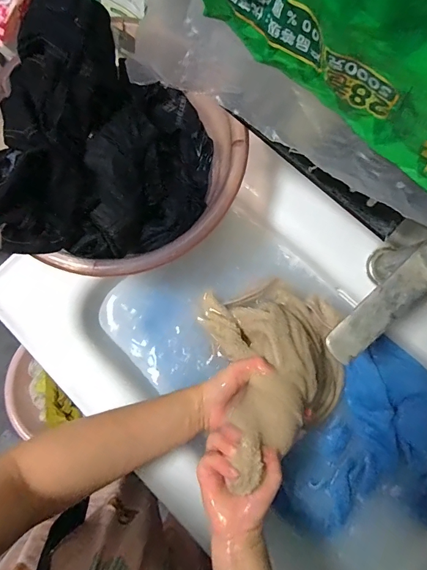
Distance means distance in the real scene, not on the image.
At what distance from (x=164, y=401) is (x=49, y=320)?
0.23 m

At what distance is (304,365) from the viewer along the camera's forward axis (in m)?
0.49

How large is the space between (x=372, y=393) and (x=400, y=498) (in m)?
0.14

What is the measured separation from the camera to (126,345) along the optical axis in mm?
586

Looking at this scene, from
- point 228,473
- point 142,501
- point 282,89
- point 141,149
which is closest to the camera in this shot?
point 282,89

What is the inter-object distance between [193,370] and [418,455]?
0.34 meters

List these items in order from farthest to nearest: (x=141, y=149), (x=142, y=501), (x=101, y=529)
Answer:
(x=142, y=501) → (x=101, y=529) → (x=141, y=149)

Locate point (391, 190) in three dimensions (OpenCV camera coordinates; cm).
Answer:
(11.6, -6.3, 24.1)

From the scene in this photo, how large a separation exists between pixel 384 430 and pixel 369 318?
0.806ft

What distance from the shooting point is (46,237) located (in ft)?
1.36

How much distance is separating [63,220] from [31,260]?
0.15 metres

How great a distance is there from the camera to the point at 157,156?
0.48 m

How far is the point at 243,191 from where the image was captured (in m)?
0.56

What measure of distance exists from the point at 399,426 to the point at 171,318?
362 mm

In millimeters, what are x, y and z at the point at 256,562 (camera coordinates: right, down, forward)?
(41, 270, 411)

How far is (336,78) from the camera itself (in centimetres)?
20.6

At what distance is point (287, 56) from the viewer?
0.23 m

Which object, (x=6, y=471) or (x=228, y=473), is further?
(x=228, y=473)

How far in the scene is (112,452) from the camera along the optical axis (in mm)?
415

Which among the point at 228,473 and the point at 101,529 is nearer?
the point at 228,473

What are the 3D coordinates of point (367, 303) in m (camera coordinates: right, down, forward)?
(0.165, 0.017, 0.414)

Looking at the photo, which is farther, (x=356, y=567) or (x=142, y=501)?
(x=142, y=501)

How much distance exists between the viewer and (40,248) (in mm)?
413
